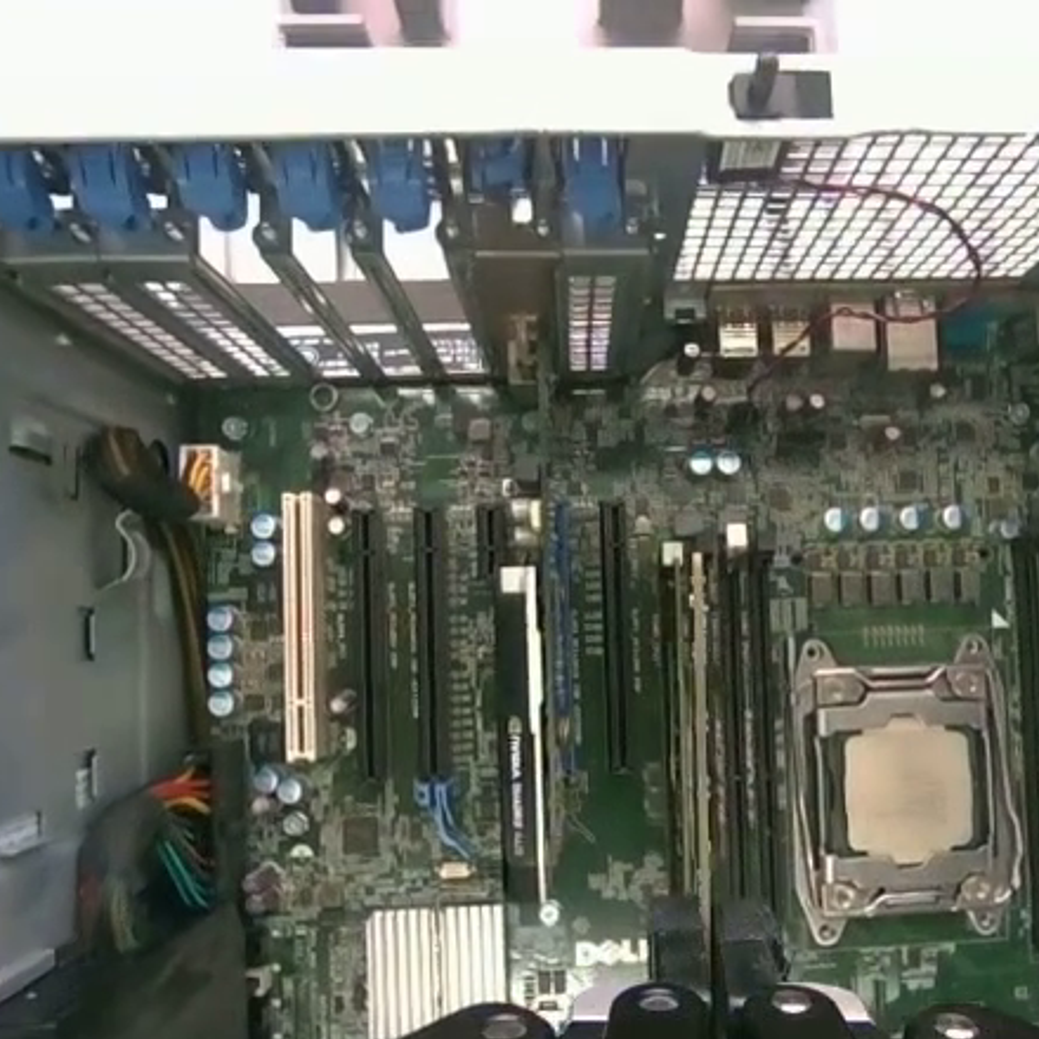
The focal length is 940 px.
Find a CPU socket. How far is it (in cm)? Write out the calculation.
Pixel: (903, 808)
Edge pixels: (894, 667), (912, 912)
Apparent size = sqrt((912 - 894)^2 + (912 - 667)^2) = 246 px
Real size ≈ 8.2 cm
Depth = focal length * real size / apparent size = 940 * 8.2 / 246 = 31.3 cm
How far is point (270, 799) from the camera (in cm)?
29.8
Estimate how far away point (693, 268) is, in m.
0.277
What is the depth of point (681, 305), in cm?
29.9
